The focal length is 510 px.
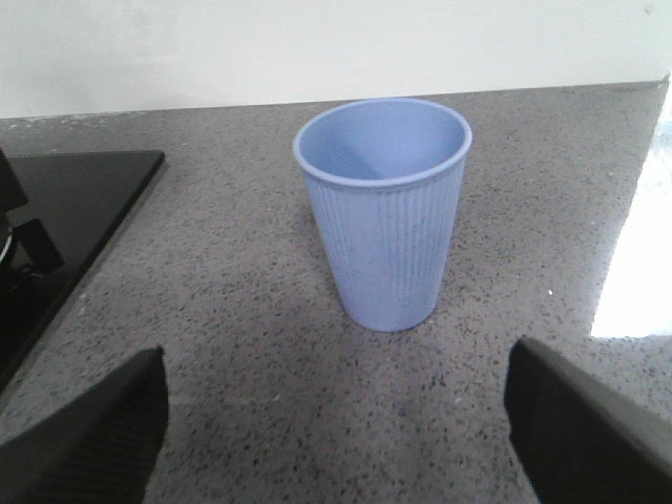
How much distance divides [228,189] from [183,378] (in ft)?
0.609

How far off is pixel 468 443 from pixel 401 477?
0.111ft

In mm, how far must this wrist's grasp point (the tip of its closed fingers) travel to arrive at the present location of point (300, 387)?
152

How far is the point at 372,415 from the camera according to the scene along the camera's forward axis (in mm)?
245

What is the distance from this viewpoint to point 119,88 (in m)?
0.544

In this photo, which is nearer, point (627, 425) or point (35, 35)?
point (627, 425)

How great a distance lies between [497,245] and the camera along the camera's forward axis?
1.085 feet

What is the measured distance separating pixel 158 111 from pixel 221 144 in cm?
11.5

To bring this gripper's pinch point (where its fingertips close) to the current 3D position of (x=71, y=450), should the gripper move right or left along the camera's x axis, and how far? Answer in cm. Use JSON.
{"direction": "left", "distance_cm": 4.0}

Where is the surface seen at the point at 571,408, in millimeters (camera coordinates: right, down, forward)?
(40, 29, 89)

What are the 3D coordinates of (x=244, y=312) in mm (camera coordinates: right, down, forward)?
(-57, 42, 306)

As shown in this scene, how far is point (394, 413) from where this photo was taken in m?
0.245

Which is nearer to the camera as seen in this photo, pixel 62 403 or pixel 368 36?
pixel 62 403

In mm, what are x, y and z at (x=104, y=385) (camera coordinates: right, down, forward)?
(-43, 26, 94)

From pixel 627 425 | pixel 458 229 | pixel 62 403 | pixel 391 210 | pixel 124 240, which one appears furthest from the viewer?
pixel 124 240

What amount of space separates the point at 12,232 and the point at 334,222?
277mm

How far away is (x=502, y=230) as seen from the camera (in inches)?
13.45

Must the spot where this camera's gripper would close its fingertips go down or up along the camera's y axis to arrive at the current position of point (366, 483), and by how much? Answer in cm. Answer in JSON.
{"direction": "down", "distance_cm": 7.1}

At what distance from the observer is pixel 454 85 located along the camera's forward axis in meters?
0.502

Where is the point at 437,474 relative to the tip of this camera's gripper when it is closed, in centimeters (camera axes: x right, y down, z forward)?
(4.1, 6.8, 10.4)

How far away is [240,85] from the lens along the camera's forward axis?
1.731ft

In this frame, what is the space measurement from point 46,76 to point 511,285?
514mm

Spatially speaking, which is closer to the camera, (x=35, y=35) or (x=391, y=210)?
(x=391, y=210)

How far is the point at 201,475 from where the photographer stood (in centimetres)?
23.2

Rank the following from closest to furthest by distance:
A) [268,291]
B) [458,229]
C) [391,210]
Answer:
[391,210] < [268,291] < [458,229]

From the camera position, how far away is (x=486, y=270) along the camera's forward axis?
1.029 feet

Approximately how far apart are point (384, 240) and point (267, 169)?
0.228 m
